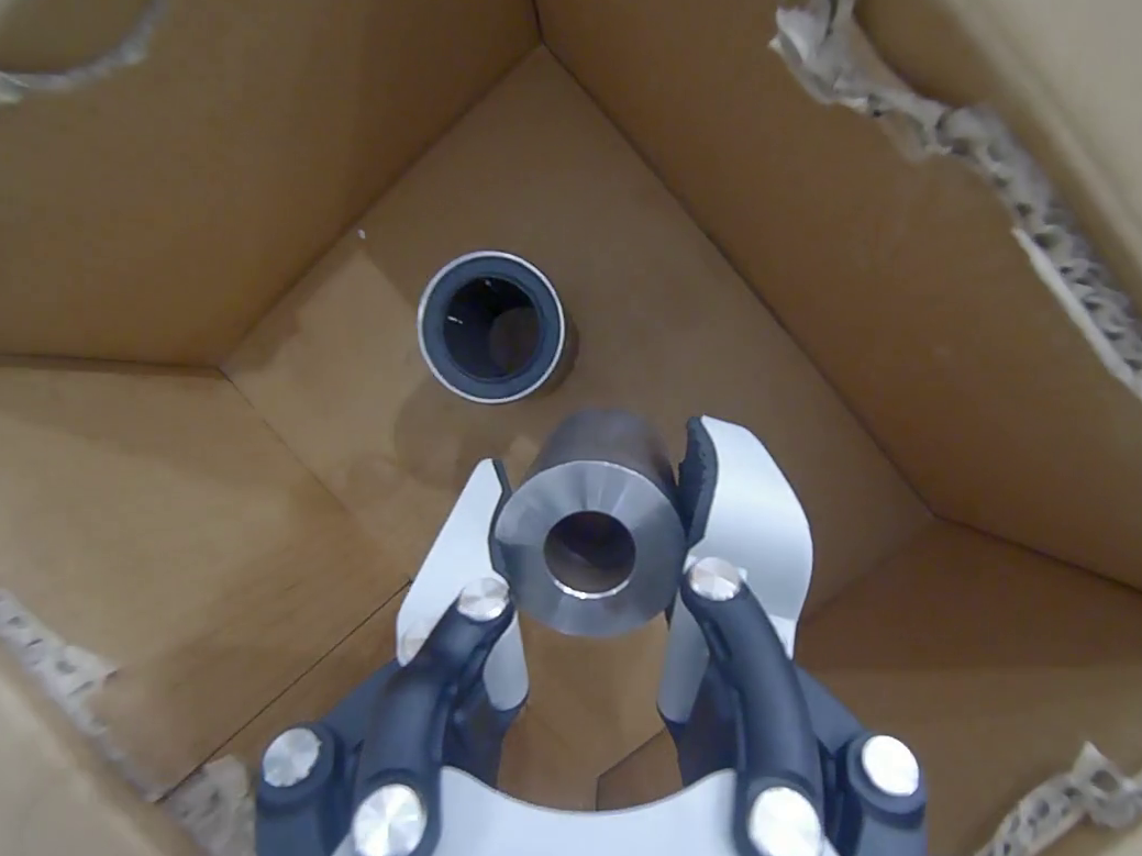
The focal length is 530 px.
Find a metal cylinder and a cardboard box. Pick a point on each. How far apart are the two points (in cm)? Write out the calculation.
Metal cylinder: pixel (591, 545), depth: about 10.6 cm
Cardboard box: pixel (987, 246), depth: about 10.4 cm
Gap across the image: about 10.4 cm
Depth gap = 10.6 - 10.4 = 0.2 cm
Distance = sqrt(gap across the image^2 + depth gap^2) = sqrt(10.4^2 + 0.2^2) = 10.4 cm
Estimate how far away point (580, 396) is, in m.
0.25
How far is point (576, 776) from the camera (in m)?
0.26
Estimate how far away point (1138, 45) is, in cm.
7.6
